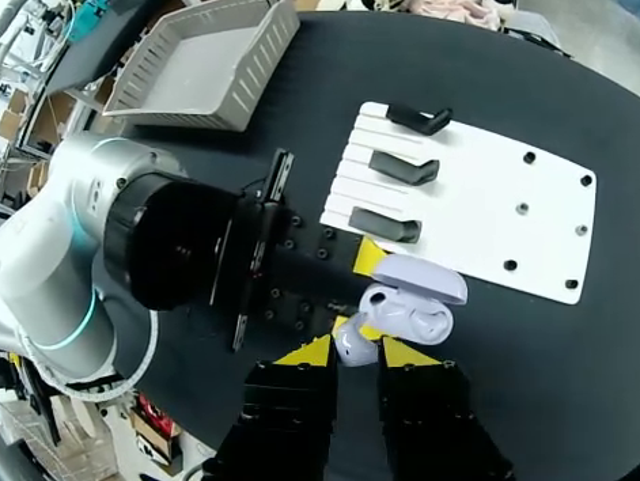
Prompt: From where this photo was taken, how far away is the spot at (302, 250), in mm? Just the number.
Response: 164

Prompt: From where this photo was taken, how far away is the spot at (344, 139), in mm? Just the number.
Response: 316

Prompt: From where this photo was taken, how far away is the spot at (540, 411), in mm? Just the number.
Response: 208

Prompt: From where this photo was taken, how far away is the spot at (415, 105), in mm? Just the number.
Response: 296

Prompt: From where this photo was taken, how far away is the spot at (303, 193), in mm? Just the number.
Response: 323

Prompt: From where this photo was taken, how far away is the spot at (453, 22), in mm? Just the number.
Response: 295

